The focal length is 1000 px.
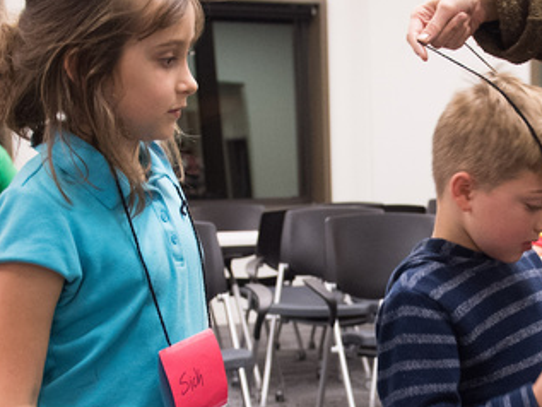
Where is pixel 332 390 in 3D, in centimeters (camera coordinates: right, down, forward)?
(31, 93, 490)

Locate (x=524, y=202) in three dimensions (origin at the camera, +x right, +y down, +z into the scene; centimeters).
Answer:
(31, 0, 119)

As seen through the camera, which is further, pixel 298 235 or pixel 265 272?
pixel 265 272

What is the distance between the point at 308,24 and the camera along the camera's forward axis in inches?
287

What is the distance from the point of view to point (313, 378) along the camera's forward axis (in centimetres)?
524

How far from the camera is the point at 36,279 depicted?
107 centimetres

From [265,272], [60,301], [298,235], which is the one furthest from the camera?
[265,272]

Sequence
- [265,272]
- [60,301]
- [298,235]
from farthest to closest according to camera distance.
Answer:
1. [265,272]
2. [298,235]
3. [60,301]

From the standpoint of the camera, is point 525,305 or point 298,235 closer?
point 525,305

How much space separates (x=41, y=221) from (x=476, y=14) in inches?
23.8

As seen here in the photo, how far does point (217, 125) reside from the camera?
24.0ft

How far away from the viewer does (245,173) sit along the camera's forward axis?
24.1ft

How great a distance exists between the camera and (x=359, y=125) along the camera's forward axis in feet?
23.9

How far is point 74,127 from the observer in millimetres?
1178

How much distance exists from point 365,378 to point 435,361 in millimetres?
4032

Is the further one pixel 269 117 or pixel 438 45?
pixel 269 117

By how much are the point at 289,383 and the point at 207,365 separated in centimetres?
401

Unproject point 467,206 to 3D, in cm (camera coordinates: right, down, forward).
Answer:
(25, 0, 124)

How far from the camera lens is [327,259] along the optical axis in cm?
392

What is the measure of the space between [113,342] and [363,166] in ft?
20.4

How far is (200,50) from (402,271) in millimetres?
6054

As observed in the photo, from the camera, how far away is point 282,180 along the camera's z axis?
291 inches

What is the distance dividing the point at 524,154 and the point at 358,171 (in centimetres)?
613
